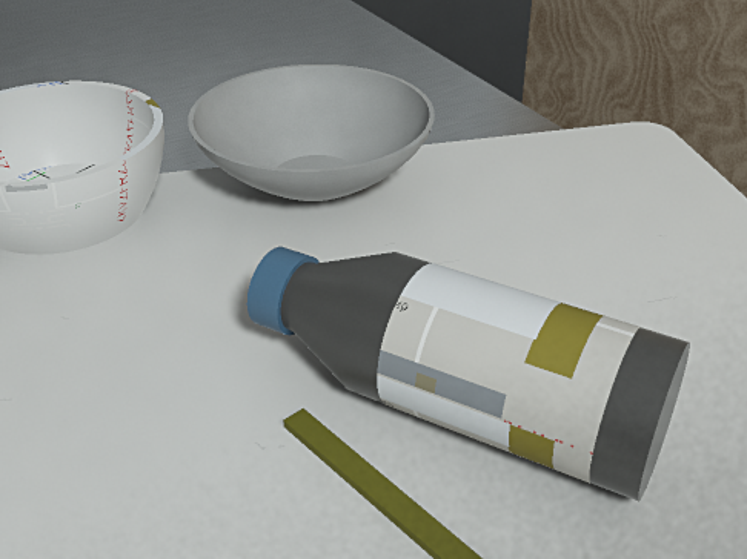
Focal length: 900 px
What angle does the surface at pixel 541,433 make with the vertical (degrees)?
5 degrees
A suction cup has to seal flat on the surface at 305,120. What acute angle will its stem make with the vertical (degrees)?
39 degrees
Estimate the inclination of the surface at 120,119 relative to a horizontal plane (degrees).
77 degrees
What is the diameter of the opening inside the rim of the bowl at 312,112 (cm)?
11.1 centimetres
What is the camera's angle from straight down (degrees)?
54 degrees
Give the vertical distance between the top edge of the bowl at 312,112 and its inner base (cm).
3.5 centimetres
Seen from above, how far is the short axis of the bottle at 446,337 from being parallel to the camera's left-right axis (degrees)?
61 degrees
